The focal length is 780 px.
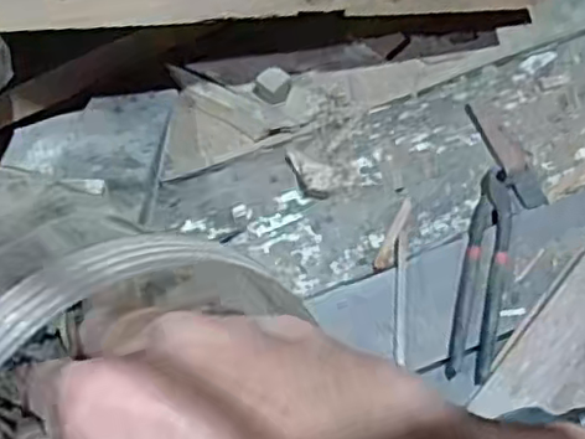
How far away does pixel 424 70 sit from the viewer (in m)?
0.89

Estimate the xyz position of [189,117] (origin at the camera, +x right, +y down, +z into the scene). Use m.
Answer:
(-0.113, -0.112, 0.856)

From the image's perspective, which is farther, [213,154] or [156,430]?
[213,154]

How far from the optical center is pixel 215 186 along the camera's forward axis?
32.43 inches

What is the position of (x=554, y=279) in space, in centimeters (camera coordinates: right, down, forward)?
(25.3, 5.8, 75.7)

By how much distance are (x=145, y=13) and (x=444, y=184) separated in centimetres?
35.0

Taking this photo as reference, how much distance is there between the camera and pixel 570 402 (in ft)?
2.33

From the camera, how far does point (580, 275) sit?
2.476 ft

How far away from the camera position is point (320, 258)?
78.7 centimetres

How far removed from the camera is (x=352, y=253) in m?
0.79

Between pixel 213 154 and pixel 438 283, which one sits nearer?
pixel 438 283

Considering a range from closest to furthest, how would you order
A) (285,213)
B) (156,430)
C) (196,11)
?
(156,430)
(196,11)
(285,213)

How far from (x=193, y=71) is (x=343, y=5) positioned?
0.614 feet

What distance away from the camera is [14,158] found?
2.794 ft

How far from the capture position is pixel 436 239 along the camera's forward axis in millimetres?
792

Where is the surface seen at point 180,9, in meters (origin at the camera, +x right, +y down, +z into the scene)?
(-0.105, -0.197, 0.733)

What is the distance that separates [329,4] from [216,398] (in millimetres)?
698

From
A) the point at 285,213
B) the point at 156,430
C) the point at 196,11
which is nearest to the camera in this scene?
the point at 156,430

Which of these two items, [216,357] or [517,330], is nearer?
[216,357]

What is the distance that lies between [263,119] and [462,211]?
23.4 cm

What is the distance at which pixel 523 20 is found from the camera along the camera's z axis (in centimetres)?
93.2

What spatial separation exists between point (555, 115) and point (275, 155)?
312 millimetres

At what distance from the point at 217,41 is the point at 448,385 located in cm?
45.3
